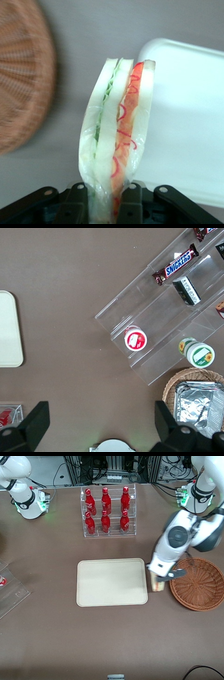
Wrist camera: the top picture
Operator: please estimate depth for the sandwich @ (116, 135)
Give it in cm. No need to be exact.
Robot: approx. 12 cm
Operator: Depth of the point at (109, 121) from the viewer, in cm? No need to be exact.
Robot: approx. 12 cm
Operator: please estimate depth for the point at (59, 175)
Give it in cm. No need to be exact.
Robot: approx. 34 cm
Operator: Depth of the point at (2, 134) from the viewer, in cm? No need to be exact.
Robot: approx. 30 cm
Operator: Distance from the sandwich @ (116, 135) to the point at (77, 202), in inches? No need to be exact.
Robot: approx. 2 in
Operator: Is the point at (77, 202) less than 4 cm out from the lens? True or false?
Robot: false
